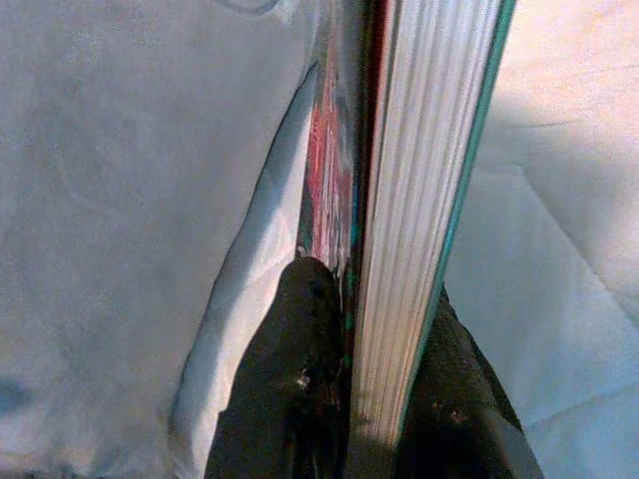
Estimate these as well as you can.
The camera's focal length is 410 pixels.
I want the depth gap: how far behind the spot at pixel x=547, y=149 is the spot at pixel x=286, y=144? Report lengths in inches.

5.1 inches.

The spot at pixel x=417, y=397 vs the spot at pixel x=100, y=146: is the first one nearer the camera?

Yes.

Depth of the spot at pixel x=51, y=311 from the viewer? Report lengths in inches.

8.0 inches.

Compute the norm of the vector from the spot at pixel x=100, y=146 to the spot at pixel x=552, y=162. Report lengths in inches.

8.2 inches.

